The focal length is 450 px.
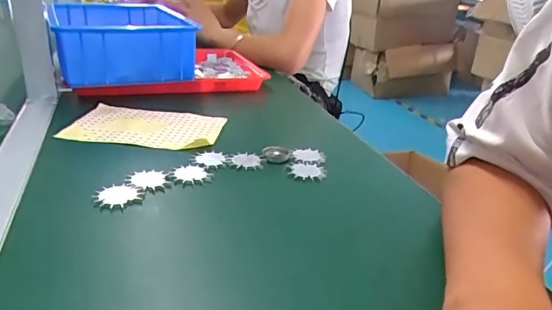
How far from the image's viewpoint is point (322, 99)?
1220 millimetres

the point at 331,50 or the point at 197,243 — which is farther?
the point at 331,50

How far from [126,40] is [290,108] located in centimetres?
30.0

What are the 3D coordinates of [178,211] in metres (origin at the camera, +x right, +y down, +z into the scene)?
(-0.096, 0.056, 0.439)

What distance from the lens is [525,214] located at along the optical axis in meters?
0.336

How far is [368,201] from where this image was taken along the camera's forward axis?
89.5 centimetres

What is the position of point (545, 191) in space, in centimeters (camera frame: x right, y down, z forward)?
(21.4, 2.9, 35.3)

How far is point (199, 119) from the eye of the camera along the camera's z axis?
2.002ft

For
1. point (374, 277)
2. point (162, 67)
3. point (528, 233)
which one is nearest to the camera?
point (528, 233)

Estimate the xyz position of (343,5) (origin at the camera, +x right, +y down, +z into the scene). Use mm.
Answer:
(169, -375, 1115)

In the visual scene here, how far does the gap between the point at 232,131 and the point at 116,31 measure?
0.667 ft

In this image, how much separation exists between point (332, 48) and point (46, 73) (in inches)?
27.84

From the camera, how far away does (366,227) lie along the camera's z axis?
0.891 m

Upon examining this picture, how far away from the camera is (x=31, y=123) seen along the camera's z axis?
1.780 feet

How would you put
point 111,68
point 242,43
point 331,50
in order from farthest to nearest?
point 331,50 → point 242,43 → point 111,68

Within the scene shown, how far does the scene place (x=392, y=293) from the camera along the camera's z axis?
89.0 centimetres

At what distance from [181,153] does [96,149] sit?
97 mm

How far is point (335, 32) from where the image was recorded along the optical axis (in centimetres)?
112.2

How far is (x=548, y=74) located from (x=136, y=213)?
349 mm

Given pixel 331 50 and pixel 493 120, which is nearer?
pixel 493 120

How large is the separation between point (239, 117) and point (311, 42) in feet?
1.371

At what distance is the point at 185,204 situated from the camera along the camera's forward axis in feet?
1.454
